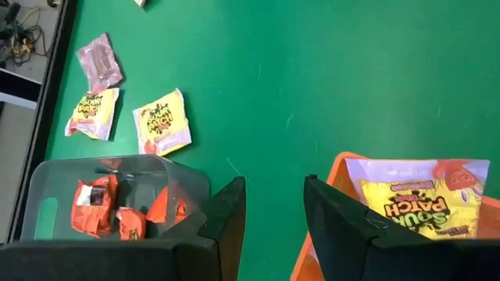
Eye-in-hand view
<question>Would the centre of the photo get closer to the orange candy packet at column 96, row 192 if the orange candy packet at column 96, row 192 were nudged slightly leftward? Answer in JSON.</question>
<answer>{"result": "no"}</answer>
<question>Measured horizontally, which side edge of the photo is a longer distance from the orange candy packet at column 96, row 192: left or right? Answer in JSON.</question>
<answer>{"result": "right"}</answer>
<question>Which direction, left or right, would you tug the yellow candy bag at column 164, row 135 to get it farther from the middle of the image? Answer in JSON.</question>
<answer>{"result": "left"}</answer>
